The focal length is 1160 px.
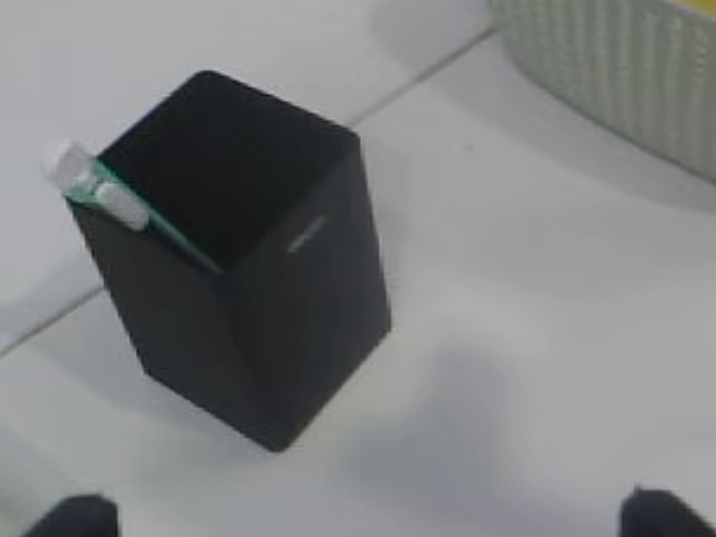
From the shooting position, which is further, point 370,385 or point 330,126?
point 370,385

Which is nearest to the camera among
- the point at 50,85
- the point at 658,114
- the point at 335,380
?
the point at 335,380

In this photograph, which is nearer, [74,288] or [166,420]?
[166,420]

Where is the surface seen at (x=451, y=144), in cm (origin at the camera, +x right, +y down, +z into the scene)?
(4.2, -5.6, 52.2)

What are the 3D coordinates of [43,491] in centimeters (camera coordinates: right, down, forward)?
(-11.7, 8.3, 43.0)

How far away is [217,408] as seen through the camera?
0.433 m

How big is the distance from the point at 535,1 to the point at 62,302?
235 mm

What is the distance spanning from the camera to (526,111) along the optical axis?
53.1 cm

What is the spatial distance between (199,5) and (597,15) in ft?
0.791

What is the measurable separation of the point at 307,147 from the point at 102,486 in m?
0.148

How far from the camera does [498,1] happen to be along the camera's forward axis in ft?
1.679

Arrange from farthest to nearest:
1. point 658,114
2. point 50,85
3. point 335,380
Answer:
point 50,85 → point 658,114 → point 335,380

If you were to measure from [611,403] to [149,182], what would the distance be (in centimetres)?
18.6

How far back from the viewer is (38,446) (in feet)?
1.455

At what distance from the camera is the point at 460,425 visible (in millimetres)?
426

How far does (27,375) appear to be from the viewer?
1.531 feet

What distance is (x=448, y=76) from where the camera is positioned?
553 millimetres

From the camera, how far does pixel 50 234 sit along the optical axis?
1.696 ft

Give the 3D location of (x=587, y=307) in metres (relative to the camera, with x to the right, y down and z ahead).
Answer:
(0.090, 0.015, 0.454)

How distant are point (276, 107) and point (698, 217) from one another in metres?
0.188

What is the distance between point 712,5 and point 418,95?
140 mm

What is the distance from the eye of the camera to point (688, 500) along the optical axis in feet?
1.298

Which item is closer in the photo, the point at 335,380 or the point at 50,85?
the point at 335,380
